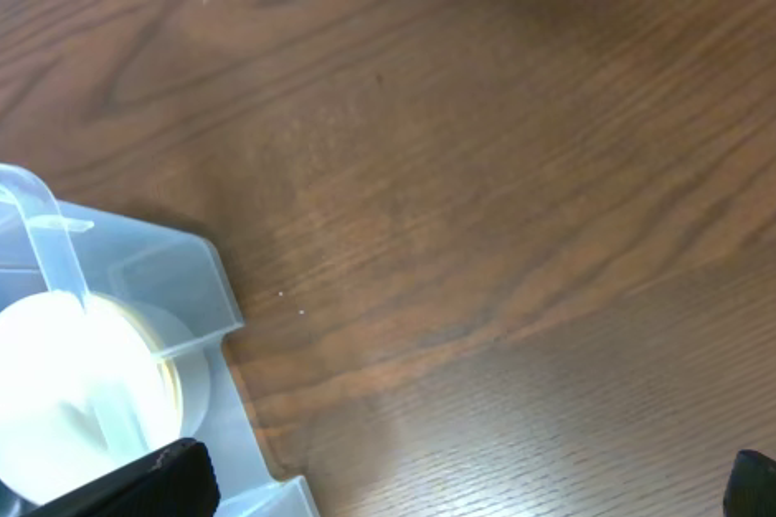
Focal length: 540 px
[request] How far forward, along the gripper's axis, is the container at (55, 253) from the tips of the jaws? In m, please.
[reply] 0.126 m
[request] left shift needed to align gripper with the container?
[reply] yes
